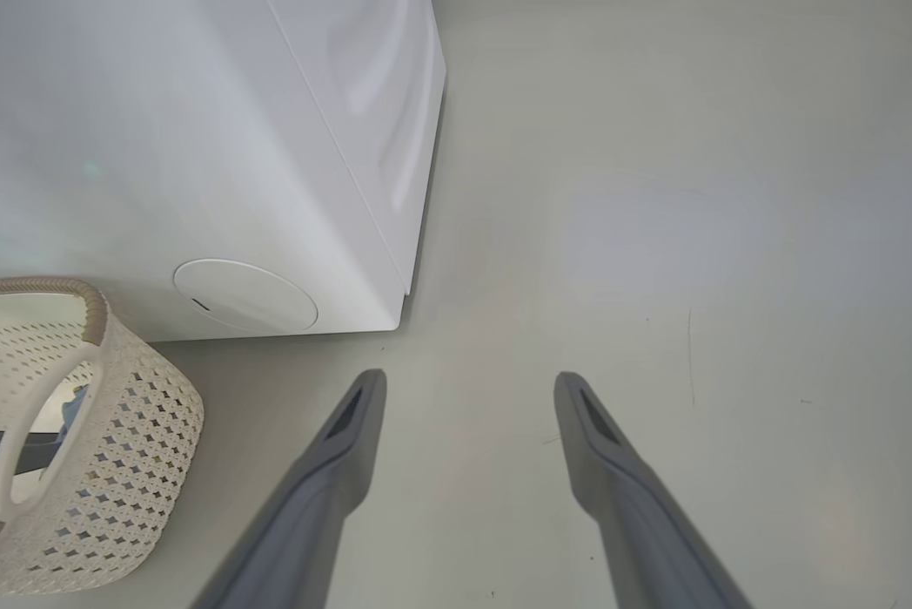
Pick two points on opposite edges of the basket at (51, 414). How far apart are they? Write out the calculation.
Actual size ≈ 21.6 cm
Opposite edges: (51, 278), (51, 592)
Apparent size = 592 − 278 = 314 px
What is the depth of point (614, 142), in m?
0.457
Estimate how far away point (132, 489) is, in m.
0.295
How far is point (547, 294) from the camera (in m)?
0.372
